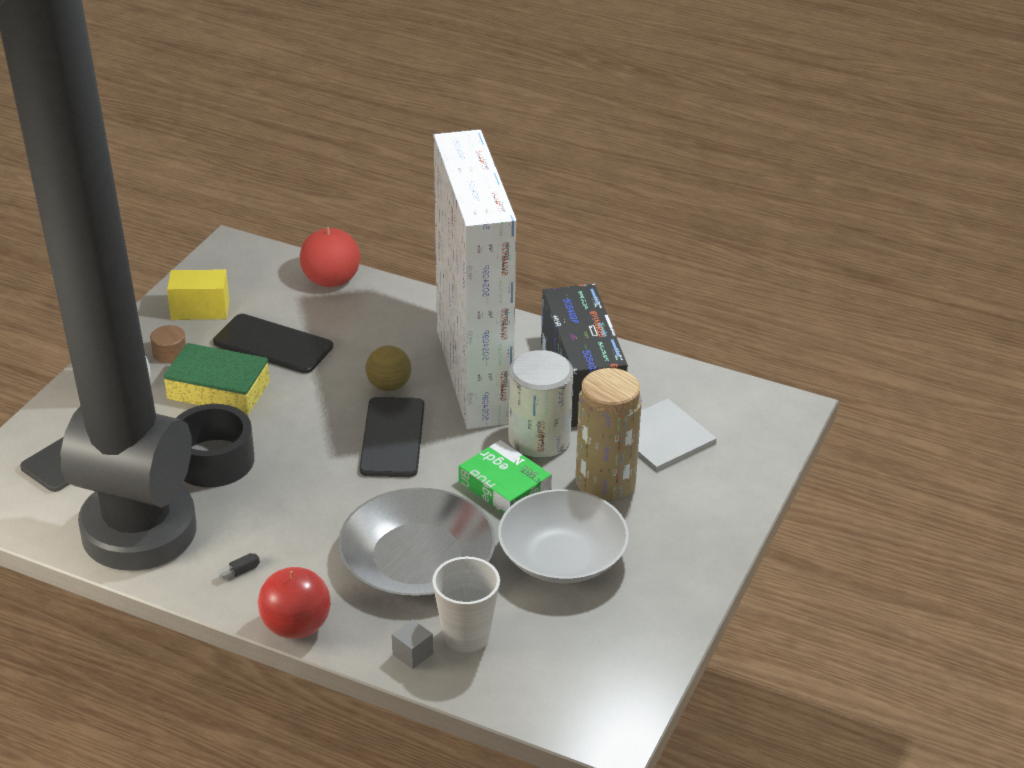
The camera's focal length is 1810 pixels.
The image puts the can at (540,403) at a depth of 208 cm.
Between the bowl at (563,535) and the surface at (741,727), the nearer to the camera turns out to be the bowl at (563,535).
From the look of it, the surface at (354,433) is 217 cm from the camera.
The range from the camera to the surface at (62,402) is 221 cm.
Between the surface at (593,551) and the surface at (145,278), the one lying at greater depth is the surface at (145,278).
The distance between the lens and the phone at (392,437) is 215 cm.
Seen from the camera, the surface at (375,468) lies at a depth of 211 cm.
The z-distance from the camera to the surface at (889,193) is 375 cm.
